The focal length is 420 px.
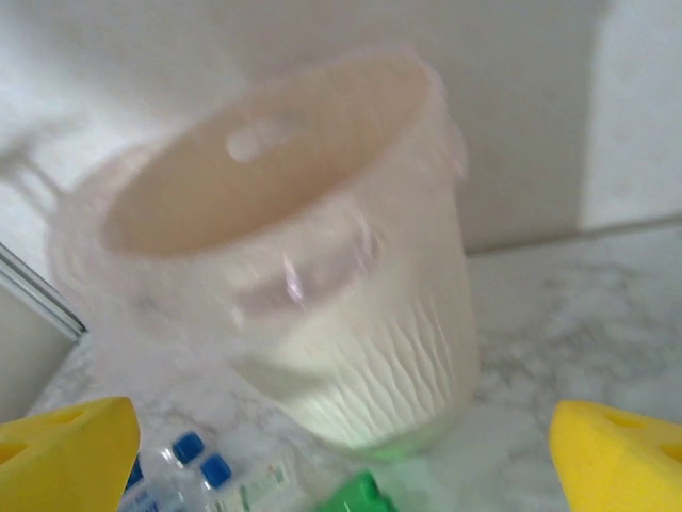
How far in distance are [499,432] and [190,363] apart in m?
0.293

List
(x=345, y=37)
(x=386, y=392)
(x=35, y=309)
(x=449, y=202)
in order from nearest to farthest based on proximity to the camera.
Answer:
(x=449, y=202) → (x=386, y=392) → (x=345, y=37) → (x=35, y=309)

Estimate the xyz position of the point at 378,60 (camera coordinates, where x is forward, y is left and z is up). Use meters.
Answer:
(0.344, -0.031, 0.164)

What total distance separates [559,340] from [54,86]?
0.627 m

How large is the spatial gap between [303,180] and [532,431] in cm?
33.4

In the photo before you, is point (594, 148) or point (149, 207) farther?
point (594, 148)

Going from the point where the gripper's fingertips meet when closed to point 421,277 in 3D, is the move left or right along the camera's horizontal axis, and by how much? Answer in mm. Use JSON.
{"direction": "right", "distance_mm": 51}

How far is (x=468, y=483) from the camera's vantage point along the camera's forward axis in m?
0.365

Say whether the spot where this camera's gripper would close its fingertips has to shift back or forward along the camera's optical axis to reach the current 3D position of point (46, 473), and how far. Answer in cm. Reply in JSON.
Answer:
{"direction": "back", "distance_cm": 2.7}

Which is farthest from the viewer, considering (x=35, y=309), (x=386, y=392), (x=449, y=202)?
(x=35, y=309)

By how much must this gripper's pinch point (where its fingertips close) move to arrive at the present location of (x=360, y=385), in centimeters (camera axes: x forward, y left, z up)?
(21.5, -1.4, -5.7)

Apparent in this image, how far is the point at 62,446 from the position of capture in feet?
0.230

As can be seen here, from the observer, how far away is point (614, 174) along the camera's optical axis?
1.512 ft

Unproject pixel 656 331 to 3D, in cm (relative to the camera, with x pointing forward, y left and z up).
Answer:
(39.7, -30.3, -6.9)

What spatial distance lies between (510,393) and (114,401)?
1.306ft

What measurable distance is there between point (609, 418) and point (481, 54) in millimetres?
396

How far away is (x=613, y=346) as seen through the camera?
0.402 meters

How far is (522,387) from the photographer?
1.337 ft

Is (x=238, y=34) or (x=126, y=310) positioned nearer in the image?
(x=126, y=310)

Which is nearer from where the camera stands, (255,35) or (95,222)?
(95,222)

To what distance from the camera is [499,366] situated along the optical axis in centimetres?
43.1

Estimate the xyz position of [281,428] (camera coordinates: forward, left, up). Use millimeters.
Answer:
(477, 67, -192)

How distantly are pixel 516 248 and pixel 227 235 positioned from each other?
1.177 feet

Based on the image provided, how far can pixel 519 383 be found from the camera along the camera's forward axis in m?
0.411

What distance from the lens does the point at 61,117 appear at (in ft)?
1.678

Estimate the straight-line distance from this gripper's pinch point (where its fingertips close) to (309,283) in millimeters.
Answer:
133

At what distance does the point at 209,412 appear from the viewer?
534 mm
